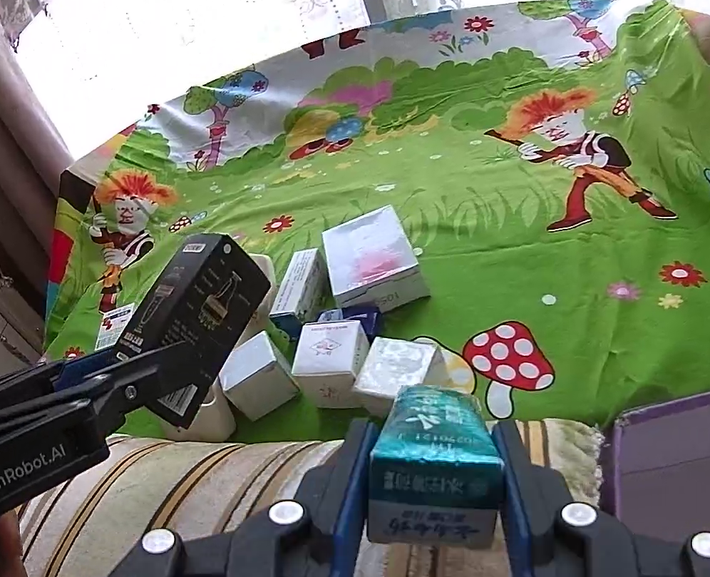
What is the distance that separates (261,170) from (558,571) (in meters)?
0.630

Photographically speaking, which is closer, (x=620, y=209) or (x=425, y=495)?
(x=425, y=495)

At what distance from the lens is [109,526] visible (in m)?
0.182

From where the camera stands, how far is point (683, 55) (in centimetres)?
31.6

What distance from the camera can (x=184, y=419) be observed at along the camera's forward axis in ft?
0.586

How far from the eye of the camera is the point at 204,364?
0.608 feet

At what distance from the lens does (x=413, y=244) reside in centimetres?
37.9

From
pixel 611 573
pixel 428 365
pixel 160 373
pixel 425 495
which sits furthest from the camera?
pixel 428 365

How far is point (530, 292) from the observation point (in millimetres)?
299

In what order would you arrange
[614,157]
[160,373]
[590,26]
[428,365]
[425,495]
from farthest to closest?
[590,26] → [614,157] → [428,365] → [160,373] → [425,495]

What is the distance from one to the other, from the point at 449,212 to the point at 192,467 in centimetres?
30.5

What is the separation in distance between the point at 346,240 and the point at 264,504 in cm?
23.0

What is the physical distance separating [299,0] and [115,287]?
0.539 m

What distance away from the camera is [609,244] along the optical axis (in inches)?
11.86

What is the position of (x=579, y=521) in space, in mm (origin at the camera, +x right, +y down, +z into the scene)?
(41, 44, 67)

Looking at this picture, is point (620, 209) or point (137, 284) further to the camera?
point (137, 284)

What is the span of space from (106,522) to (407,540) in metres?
0.187

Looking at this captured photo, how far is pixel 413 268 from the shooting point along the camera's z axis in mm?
311

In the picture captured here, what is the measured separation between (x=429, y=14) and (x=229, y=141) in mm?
377

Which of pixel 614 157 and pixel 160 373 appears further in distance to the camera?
pixel 614 157

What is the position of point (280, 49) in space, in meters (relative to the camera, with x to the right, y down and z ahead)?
(-0.149, -0.423, 0.696)

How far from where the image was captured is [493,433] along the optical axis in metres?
0.107

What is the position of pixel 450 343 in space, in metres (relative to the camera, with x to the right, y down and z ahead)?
(0.065, 0.037, 0.293)
